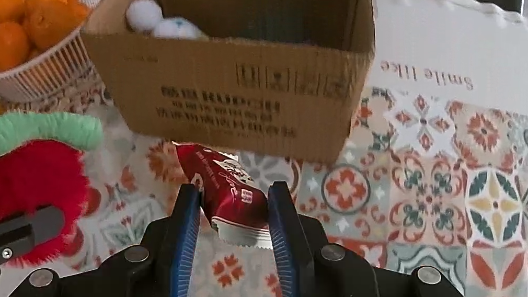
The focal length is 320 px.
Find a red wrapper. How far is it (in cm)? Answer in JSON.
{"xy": [234, 205], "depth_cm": 10.8}
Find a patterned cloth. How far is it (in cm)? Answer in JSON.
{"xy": [458, 165], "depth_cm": 28.8}
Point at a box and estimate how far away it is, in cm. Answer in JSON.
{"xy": [228, 90], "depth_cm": 25.0}
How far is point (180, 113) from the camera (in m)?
0.29
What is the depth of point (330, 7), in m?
0.32
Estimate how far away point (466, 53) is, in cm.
39.2
